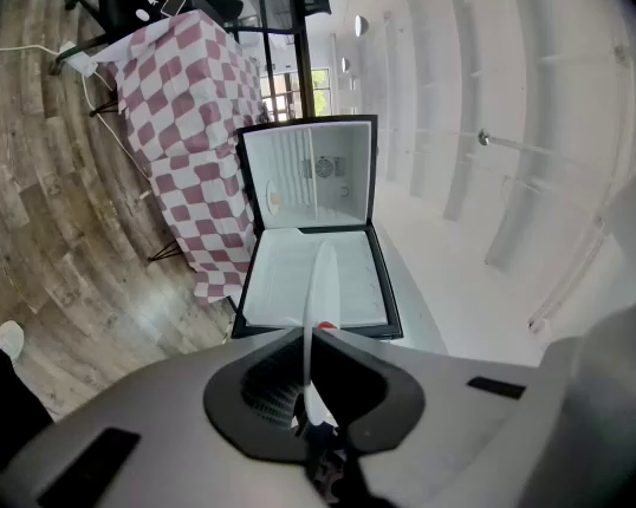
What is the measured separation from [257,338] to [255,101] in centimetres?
98.4

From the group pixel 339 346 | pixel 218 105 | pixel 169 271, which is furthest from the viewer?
pixel 169 271

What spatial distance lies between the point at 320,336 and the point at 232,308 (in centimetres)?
204.7

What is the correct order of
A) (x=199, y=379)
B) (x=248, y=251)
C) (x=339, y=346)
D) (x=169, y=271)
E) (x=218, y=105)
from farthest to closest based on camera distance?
1. (x=169, y=271)
2. (x=248, y=251)
3. (x=218, y=105)
4. (x=339, y=346)
5. (x=199, y=379)

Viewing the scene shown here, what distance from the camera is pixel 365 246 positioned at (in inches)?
24.06

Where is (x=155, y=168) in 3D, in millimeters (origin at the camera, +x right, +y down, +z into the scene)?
(-548, -286, 429)

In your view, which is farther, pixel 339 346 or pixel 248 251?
pixel 248 251

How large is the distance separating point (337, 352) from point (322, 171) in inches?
30.89

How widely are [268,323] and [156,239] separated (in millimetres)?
1025

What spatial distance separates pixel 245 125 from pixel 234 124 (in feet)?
0.325

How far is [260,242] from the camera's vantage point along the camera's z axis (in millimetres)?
579

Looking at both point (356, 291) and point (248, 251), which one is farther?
point (248, 251)

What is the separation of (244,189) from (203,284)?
19.69 inches

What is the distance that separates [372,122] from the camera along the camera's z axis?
46.4 centimetres

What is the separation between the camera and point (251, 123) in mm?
622

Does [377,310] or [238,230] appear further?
[238,230]

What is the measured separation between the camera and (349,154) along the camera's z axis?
0.709 meters

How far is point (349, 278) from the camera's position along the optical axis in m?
0.536

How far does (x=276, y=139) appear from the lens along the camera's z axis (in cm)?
66.1

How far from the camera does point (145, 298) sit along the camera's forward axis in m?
0.788

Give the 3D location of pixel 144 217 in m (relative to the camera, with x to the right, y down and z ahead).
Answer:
(-1.033, -0.205, 0.786)

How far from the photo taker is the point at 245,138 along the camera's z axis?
0.492 meters

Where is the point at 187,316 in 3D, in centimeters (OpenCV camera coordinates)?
(-99.4, 49.1, 114.3)
